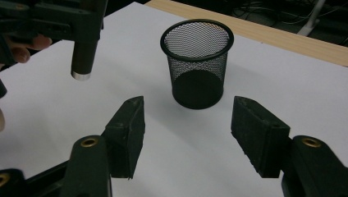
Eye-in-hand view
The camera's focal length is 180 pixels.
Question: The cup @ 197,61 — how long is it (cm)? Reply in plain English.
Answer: Around 12.7 cm long.

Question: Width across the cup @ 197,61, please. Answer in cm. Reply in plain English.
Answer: Around 7.4 cm, I'd say.

